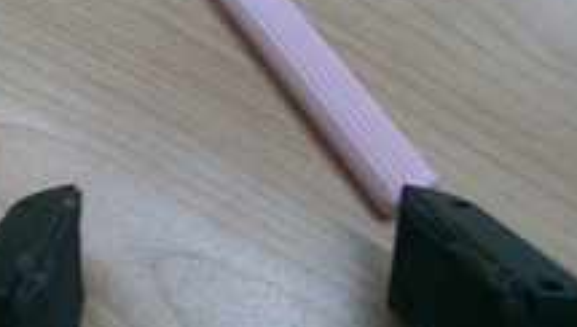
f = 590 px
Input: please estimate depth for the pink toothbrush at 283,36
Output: 13.4 centimeters
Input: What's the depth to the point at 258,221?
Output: 11.7 centimeters
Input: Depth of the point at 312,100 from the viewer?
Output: 13.0 centimeters
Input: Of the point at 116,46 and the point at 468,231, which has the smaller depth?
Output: the point at 468,231
